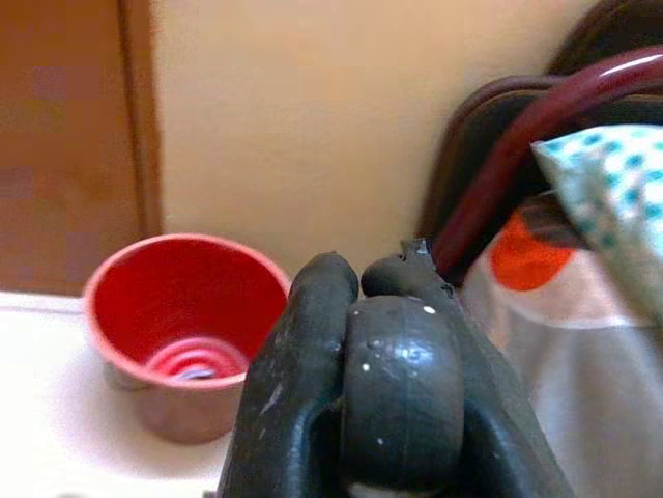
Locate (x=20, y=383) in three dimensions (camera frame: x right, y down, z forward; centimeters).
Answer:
(-54.1, 24.1, 73.2)

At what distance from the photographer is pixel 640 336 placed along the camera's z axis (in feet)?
1.269

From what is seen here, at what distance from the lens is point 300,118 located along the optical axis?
2.013 ft

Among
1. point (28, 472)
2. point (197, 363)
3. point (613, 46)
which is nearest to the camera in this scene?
point (613, 46)

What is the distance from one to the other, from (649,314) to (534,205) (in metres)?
0.178

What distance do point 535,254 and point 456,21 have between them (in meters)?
0.305

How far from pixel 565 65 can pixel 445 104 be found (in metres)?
0.159

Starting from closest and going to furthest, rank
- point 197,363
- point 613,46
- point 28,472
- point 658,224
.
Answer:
1. point 658,224
2. point 613,46
3. point 28,472
4. point 197,363

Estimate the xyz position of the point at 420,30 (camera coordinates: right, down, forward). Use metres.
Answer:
(0.113, -0.271, 0.532)

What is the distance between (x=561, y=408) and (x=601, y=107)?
0.333 metres

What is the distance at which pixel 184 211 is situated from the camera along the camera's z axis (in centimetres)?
73.2

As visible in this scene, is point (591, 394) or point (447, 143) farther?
point (447, 143)

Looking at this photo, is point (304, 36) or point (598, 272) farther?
point (304, 36)

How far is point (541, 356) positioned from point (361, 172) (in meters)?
0.373

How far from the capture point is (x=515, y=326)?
50.4 centimetres

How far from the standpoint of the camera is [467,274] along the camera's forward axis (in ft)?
2.101

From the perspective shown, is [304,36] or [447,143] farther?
[447,143]

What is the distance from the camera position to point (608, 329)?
1.331 ft

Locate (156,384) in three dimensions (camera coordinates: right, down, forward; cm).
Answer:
(-22.5, 18.1, 54.4)

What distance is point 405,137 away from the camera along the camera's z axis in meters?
0.638

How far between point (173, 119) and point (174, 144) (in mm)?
42

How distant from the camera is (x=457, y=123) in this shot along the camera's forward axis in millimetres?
600

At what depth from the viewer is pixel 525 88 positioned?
21.74 inches
